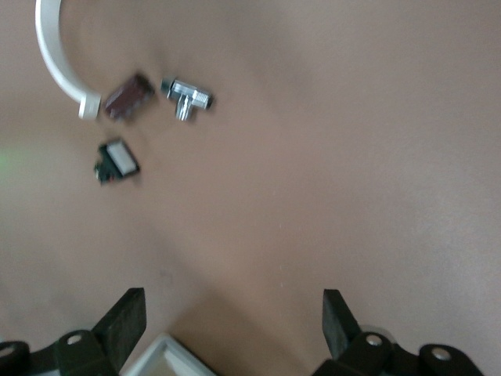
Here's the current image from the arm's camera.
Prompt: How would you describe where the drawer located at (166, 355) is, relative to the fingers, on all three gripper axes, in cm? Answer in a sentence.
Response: Expressed in the hand's own frame, the displacement to the drawer located at (166, 355) is 12.4 centimetres to the left, 21.6 centimetres down and 28.2 centimetres forward.

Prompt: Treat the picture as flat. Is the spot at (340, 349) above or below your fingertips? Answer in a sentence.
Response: The spot at (340, 349) appears below the fingertips in the picture.

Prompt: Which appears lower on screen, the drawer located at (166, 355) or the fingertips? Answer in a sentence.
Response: The drawer located at (166, 355) is lower in the photo.

